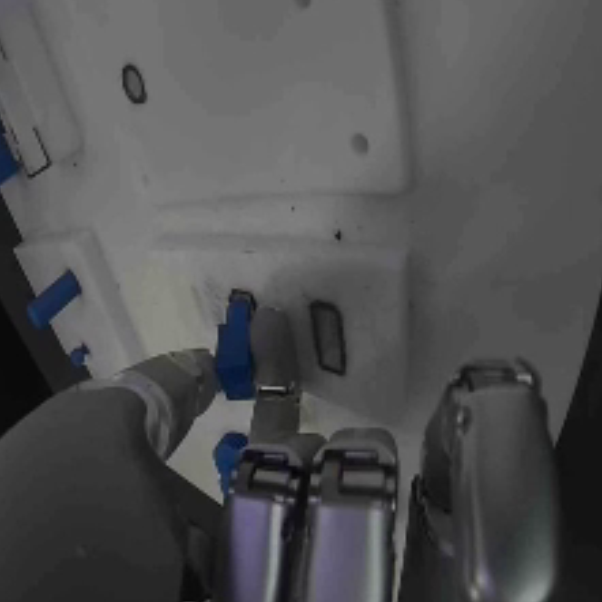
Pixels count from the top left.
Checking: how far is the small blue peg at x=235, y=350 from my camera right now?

About 0.130 meters.

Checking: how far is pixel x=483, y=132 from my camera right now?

About 0.085 meters.

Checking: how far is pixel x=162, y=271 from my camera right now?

About 0.173 meters.

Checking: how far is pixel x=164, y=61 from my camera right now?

About 0.113 meters.

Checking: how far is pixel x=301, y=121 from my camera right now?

About 0.102 meters.

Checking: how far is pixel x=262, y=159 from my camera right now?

About 0.114 meters.

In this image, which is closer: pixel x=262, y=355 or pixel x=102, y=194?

Pixel x=262, y=355.

